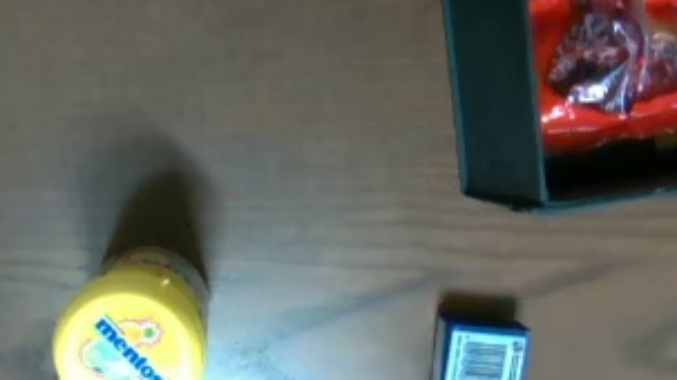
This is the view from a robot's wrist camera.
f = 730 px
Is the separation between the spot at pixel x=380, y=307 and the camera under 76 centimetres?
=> Yes
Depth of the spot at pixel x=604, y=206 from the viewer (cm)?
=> Roughly 37.1 centimetres
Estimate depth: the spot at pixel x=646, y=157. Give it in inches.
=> Roughly 13.1 inches
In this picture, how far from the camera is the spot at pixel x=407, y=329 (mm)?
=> Roughly 360 millimetres
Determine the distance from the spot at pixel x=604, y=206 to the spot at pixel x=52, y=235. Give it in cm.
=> Roughly 26.4 centimetres
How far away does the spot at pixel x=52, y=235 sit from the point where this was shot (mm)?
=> Roughly 329 millimetres
